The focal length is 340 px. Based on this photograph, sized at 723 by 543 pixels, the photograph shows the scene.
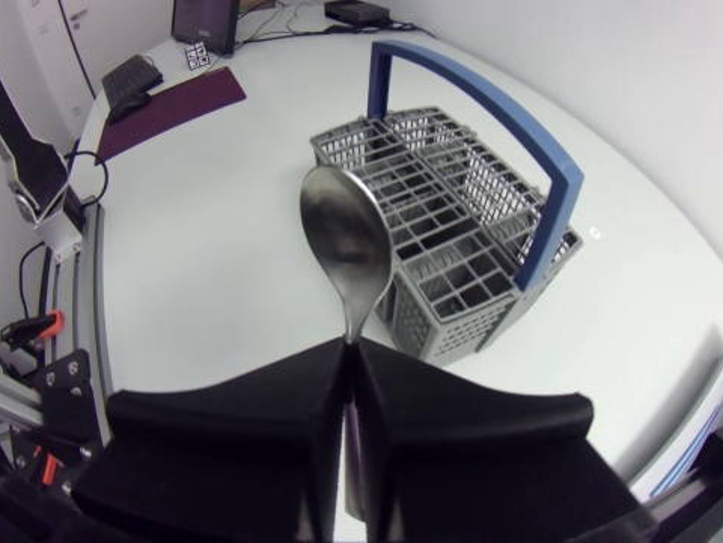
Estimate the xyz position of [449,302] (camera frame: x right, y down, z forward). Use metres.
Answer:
(0.056, 0.020, 0.212)

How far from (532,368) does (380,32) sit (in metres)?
0.958

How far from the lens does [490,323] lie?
243 mm

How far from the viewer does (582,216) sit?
1.334 feet

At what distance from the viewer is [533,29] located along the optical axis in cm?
53.1

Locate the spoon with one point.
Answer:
[345, 252]

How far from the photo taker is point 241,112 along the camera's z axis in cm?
56.6

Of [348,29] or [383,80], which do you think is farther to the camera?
[348,29]

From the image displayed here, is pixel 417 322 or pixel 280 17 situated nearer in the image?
pixel 417 322

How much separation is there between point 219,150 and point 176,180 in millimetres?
87

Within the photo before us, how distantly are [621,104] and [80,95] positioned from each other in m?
2.974

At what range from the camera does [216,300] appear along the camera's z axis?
13.58 inches

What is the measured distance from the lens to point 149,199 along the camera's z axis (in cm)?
44.3

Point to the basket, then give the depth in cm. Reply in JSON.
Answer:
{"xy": [467, 227], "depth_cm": 24.6}

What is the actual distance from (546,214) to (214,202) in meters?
0.404

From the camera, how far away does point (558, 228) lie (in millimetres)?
167

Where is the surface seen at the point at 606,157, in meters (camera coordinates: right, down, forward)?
(0.455, -0.203, 0.490)

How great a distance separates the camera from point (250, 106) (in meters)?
0.579

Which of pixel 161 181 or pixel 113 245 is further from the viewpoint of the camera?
pixel 161 181
